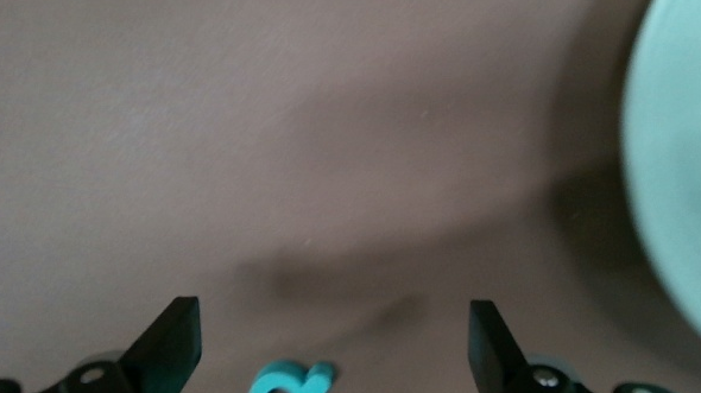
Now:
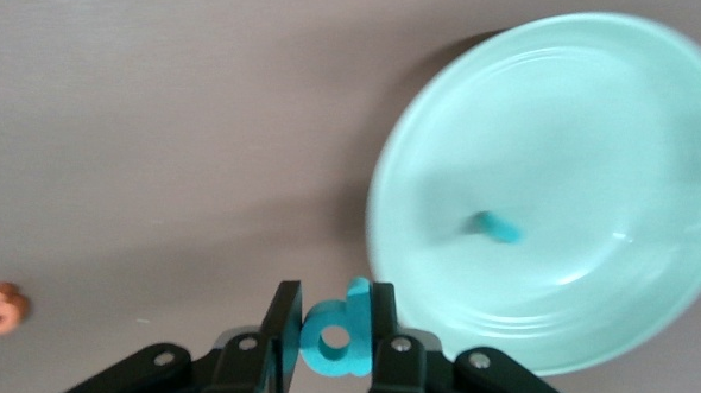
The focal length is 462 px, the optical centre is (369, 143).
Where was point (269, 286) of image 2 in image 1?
[467, 317]
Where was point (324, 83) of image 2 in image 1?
[503, 10]
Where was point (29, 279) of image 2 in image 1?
hidden
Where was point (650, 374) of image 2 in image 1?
out of view
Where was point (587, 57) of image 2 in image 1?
out of view
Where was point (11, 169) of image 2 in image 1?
[126, 198]
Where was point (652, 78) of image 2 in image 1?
out of view
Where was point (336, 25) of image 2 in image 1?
out of view
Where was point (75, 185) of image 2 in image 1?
[201, 208]
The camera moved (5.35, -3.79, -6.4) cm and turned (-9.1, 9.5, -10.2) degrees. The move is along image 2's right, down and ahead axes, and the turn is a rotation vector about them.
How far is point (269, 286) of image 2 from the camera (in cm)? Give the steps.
Match in image 1: (467, 317)
Lens distortion: small
Corrected for the turn = (467, 317) rotated by (9.1, -9.5, 10.2) degrees = (363, 242)
Disparity in x = 363 - 269 = 94 px
Pixels from centre = 363 - 369 = -6 px
Depth = (focal length * move right - pixels from centre * move ahead) / disparity = (462 * 5.35 - (-6) * (-6.4)) / 94 = (2471.7 - 38.4) / 94 = 2433.3 / 94 = 25.9 cm
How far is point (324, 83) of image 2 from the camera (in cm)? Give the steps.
Match in image 1: (503, 10)
Lens distortion: small
Corrected for the turn = (503, 10) rotated by (9.1, -9.5, 10.2) degrees = (456, -47)
Disparity in x = 456 - 324 = 132 px
Pixels from centre = 456 - 369 = 87 px
Depth = (focal length * move right - pixels from centre * move ahead) / disparity = (462 * 5.35 - 87 * (-6.4)) / 132 = (2471.7 - (-556.8)) / 132 = 3028.5 / 132 = 22.9 cm
